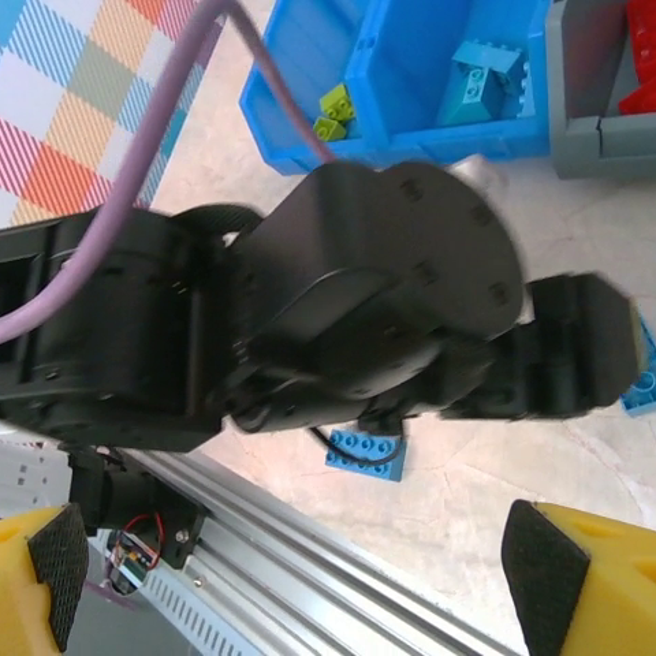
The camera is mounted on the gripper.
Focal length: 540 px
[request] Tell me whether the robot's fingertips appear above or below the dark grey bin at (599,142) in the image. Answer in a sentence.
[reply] The robot's fingertips appear below the dark grey bin at (599,142) in the image.
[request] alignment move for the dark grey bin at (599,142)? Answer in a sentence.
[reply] Move 8.0 inches to the right and 1.1 inches up.
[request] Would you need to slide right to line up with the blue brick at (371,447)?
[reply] Yes.
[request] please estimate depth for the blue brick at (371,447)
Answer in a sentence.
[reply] That's 17.0 inches.
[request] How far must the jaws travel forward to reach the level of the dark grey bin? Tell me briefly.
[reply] Something like 11.9 inches.
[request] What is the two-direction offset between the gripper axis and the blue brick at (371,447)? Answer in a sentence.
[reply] The in-plane displacement from the gripper axis to the blue brick at (371,447) amounts to 2.6 inches to the right and 8.0 inches down.
